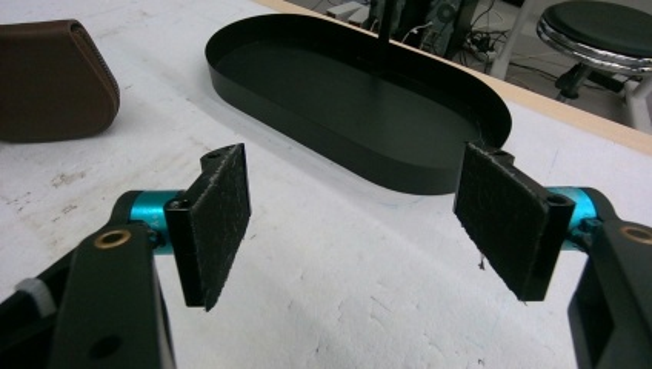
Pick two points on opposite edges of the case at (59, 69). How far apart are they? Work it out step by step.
Real size ≈ 9.1 cm
Endpoints: (59, 20), (59, 140)
Size in the image = 140 - 20 = 120 px
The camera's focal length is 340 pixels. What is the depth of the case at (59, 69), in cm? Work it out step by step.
Distance = focal length * real size / size in the image = 340 * 9.1 / 120 = 25.8 cm
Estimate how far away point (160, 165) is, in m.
0.256
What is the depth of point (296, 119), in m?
0.263
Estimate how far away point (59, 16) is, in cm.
41.7
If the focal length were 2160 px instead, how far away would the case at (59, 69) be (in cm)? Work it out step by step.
Distance = focal length * real size / size in the image = 2160 * 9.1 / 120 = 163.8 cm
